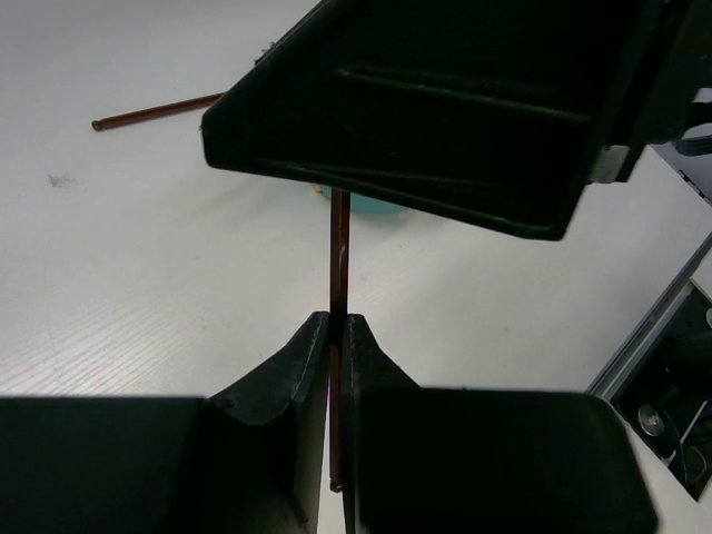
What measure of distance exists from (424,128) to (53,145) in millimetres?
405

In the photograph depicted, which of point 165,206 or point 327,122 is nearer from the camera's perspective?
point 327,122

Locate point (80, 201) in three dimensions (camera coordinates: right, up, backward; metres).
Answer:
(-0.227, 0.060, -0.361)

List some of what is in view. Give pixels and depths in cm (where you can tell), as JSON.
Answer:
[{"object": "teal tub", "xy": [373, 205]}, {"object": "thin brown rod", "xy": [156, 111], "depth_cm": 40.6}, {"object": "dark brown L-shaped hex key", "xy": [339, 250], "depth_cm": 13.6}]

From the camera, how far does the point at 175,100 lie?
42.0 cm

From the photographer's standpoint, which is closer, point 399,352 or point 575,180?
point 575,180

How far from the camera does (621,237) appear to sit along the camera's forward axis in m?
0.501

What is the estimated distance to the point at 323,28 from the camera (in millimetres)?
80

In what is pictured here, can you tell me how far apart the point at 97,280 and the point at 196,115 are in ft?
0.608

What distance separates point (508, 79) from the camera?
0.080m

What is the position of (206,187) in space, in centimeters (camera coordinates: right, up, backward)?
(-13.2, 7.9, -39.5)

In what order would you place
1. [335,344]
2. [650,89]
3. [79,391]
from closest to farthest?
1. [650,89]
2. [335,344]
3. [79,391]

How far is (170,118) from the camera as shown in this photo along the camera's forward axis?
413 mm

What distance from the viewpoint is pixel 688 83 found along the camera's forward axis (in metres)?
0.082

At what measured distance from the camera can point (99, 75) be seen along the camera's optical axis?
410 millimetres

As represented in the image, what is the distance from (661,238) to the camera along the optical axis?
51.7 centimetres

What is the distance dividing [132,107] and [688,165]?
0.694 meters

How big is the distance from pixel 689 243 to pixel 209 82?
58.5 centimetres
